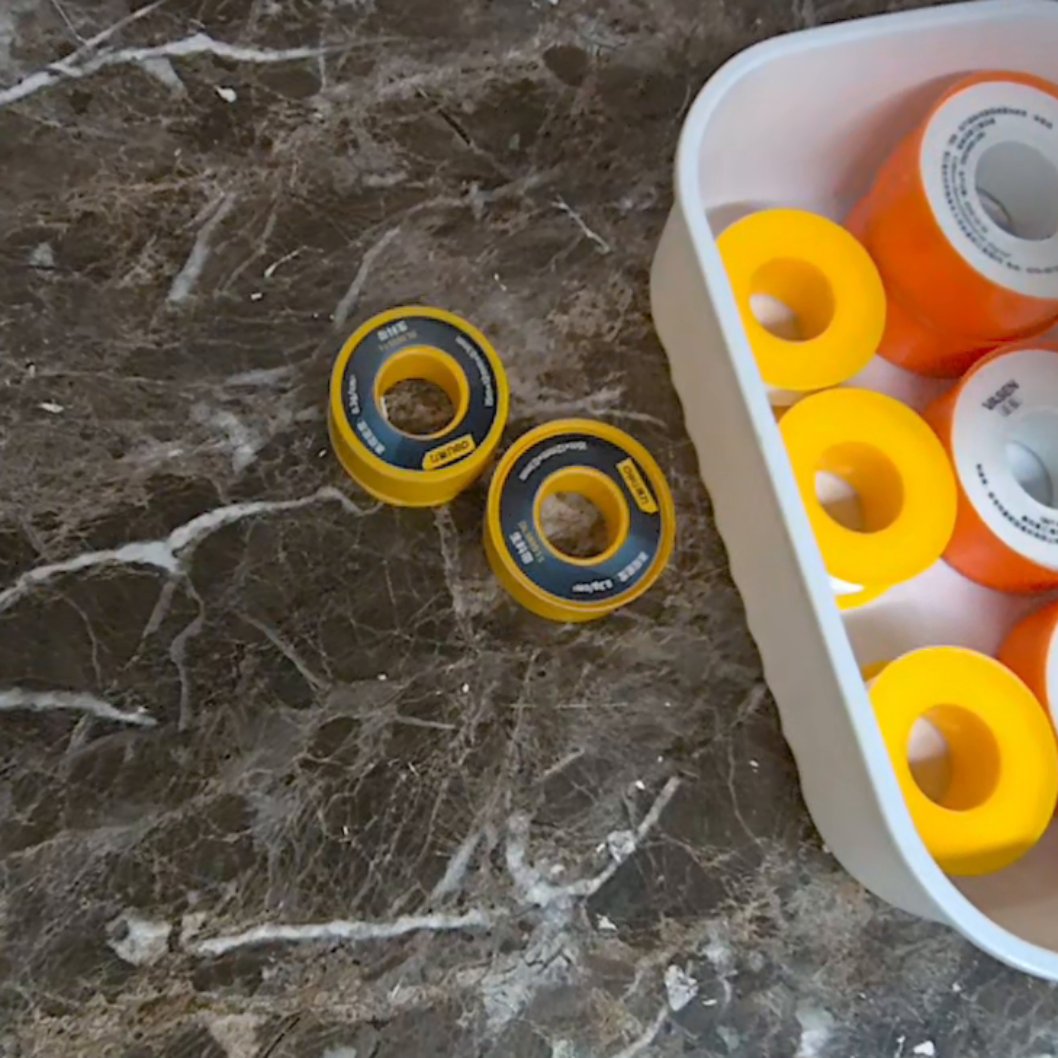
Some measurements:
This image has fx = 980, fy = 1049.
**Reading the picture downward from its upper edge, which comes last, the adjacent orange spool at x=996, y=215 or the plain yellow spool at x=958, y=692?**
the plain yellow spool

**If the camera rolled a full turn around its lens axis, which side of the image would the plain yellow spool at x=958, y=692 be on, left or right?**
right

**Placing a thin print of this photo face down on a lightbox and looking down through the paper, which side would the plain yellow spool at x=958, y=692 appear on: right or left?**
left

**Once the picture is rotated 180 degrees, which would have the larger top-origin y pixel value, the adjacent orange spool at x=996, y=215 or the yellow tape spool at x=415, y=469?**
the adjacent orange spool

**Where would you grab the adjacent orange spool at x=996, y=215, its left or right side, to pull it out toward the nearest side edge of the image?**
right

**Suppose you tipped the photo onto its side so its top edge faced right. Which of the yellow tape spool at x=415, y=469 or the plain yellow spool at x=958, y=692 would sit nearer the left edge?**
the plain yellow spool

